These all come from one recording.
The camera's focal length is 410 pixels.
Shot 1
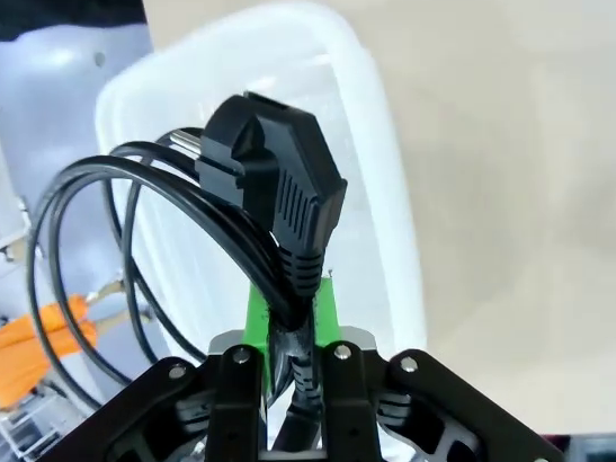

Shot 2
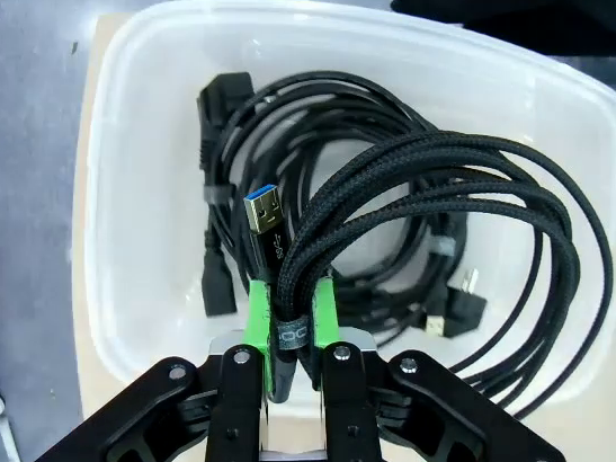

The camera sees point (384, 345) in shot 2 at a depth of 27.1 cm.
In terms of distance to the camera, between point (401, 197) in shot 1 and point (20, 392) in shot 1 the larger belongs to point (20, 392) in shot 1.
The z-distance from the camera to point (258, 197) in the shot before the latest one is 12.0 cm.
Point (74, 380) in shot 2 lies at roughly 120.3 cm from the camera.
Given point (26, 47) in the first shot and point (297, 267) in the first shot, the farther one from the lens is point (26, 47) in the first shot.
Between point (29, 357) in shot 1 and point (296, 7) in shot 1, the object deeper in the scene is point (29, 357) in shot 1.
